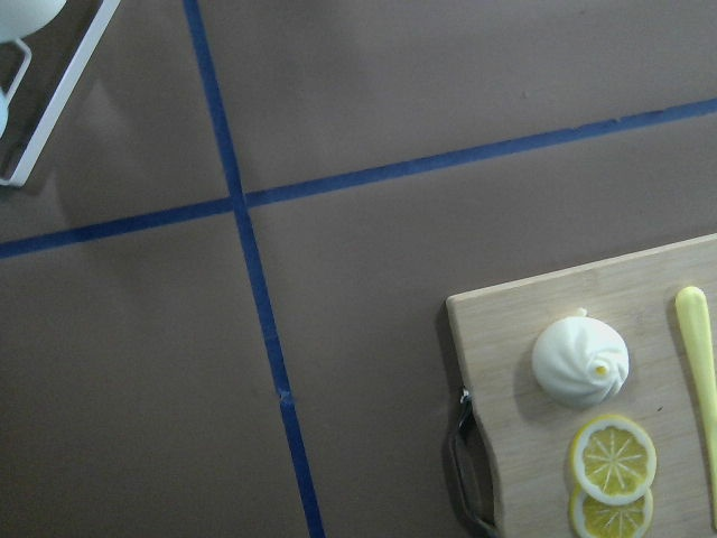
Measured in 3D, the distance from the yellow-green plastic knife at (697, 369) to the point at (119, 160) is 41.0 centimetres.
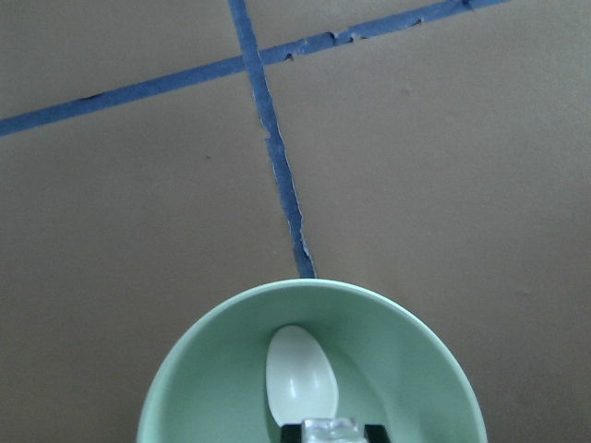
Measured in 3D, the distance from the spoon at (301, 373) to the bowl at (406, 360) is 5.3 centimetres.
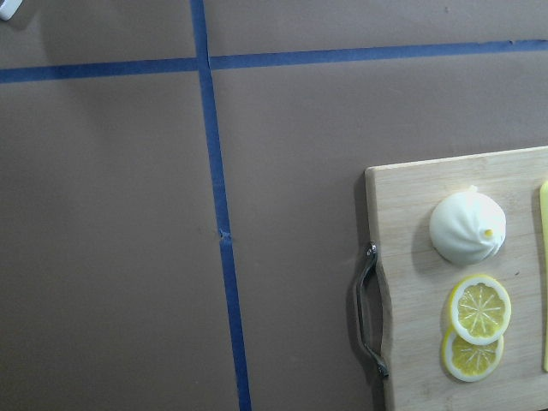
Measured in 3D, the distance from the point at (354, 15) to the bun at (467, 226) is 18.8 centimetres.
